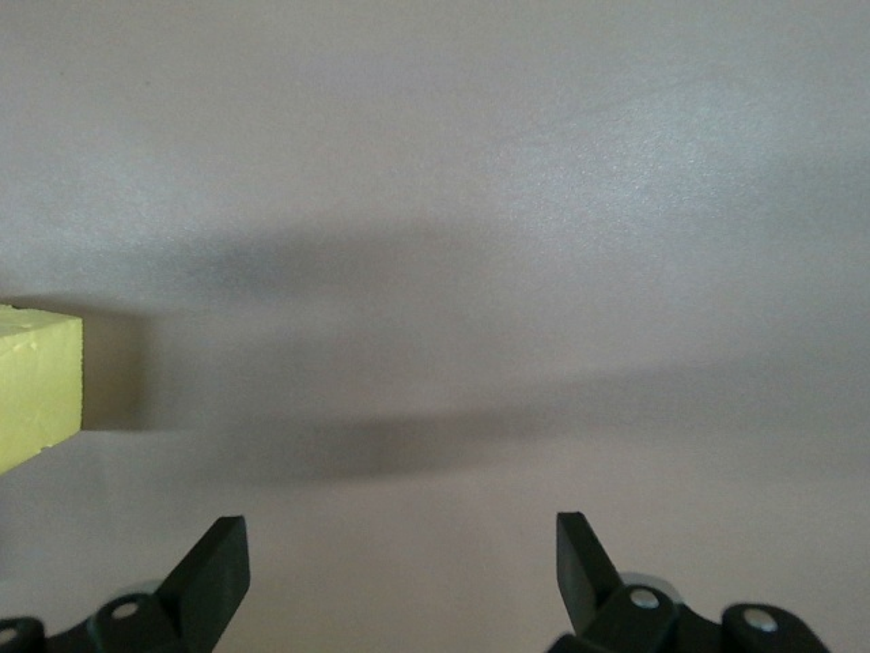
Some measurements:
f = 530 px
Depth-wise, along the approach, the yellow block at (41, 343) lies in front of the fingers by 7.0 centimeters.
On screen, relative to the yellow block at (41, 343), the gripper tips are lower.
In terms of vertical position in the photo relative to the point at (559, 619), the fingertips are further up.
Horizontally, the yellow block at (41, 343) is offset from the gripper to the left.
